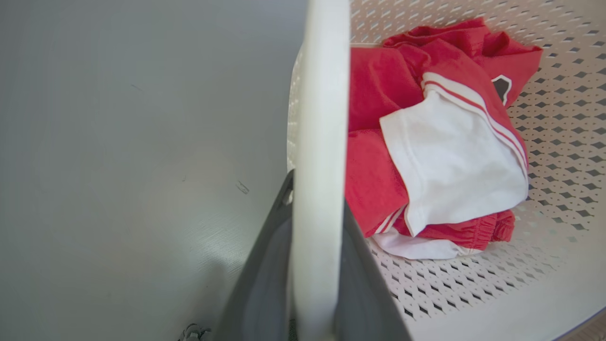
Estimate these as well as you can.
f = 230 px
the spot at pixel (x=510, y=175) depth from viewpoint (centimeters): 16.2
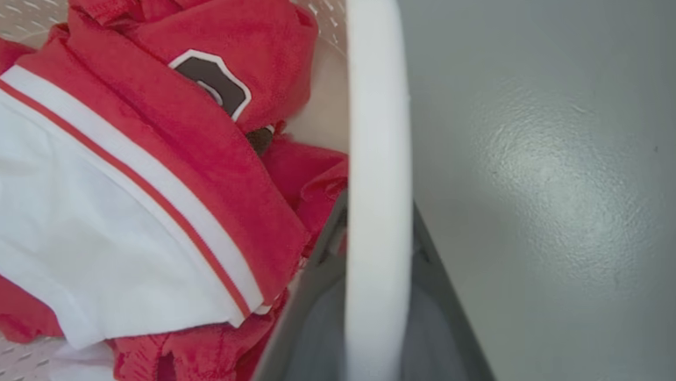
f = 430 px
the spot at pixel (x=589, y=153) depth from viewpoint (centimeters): 21.1
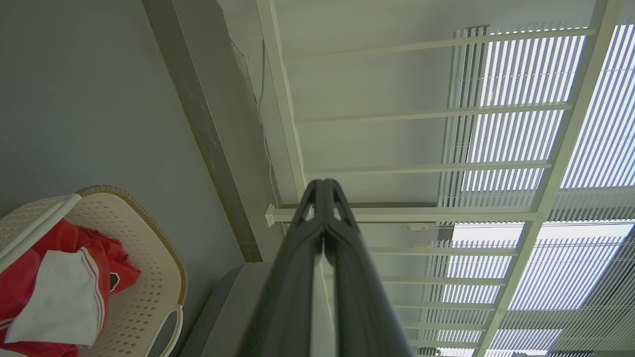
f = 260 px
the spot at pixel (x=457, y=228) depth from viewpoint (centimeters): 102.1
